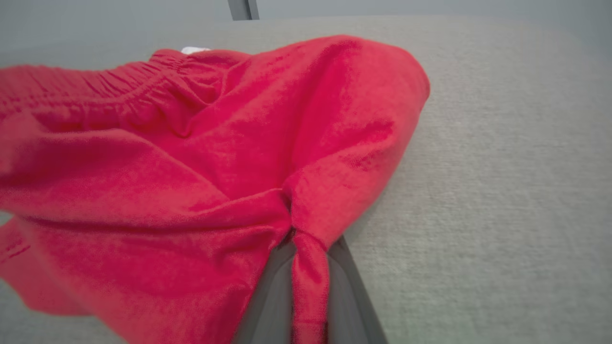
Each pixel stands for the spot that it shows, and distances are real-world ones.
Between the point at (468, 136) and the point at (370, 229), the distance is 8.4 centimetres.
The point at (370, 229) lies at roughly 10.3 centimetres from the camera.
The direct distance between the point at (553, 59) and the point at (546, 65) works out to 1.8 centimetres.
